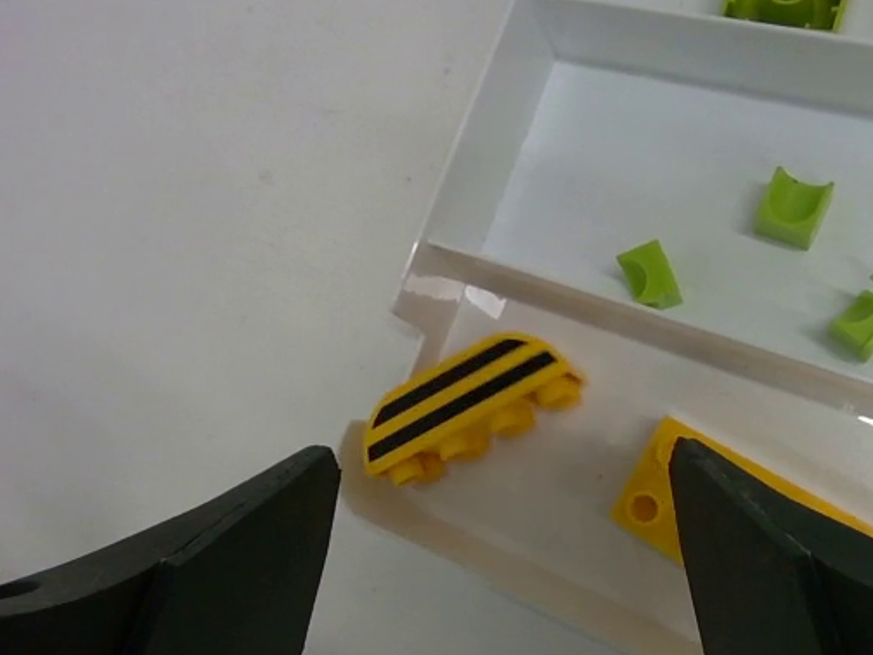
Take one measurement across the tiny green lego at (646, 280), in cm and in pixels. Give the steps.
Actual size ~ 1.3 cm
Opposite edges: (631, 287), (671, 269)
Size in the image = sqrt((671 - 631)**2 + (287 - 269)**2) = 44 px
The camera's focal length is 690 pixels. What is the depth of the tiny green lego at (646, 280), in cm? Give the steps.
Depth = focal length * actual size / size in the image = 690 * 1.3 / 44 = 20.4 cm
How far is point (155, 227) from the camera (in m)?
0.276
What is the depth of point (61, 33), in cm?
31.2
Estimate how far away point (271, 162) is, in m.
0.262
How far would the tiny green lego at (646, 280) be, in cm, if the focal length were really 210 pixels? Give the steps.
Depth = focal length * actual size / size in the image = 210 * 1.3 / 44 = 6.2 cm
